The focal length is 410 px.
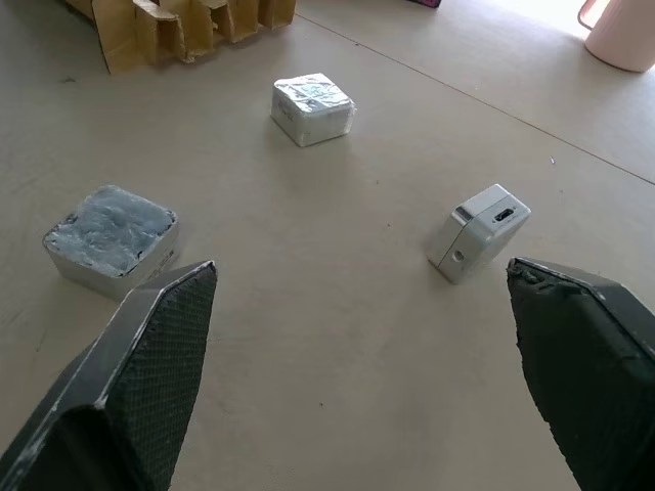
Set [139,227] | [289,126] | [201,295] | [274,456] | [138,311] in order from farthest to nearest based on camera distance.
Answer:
[289,126]
[139,227]
[274,456]
[201,295]
[138,311]

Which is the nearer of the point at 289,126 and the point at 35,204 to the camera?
the point at 35,204

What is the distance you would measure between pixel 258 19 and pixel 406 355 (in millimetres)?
296

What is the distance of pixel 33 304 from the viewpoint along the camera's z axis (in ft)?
0.524

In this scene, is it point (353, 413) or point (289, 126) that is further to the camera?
point (289, 126)

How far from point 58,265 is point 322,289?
0.112 metres

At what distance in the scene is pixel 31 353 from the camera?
5.83 inches

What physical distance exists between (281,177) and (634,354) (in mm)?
198

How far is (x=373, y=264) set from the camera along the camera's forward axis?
0.208m

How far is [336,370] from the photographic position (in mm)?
166

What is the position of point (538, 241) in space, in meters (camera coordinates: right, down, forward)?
(0.129, -0.003, 0.241)

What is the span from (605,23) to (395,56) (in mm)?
236

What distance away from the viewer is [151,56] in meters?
0.263

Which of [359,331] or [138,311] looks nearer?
[138,311]

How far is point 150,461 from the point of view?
0.064 m

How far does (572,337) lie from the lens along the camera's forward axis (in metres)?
0.071

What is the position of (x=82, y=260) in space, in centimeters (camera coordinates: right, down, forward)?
(-9.5, 0.5, 15.8)

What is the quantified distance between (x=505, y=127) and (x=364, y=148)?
134 millimetres

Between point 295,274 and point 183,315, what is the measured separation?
0.116m

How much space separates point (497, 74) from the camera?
0.378m

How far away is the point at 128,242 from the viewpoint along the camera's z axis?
0.166 metres

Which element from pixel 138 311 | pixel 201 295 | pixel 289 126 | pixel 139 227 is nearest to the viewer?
pixel 138 311

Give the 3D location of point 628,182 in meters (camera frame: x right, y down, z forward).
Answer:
(0.231, -0.049, 0.303)
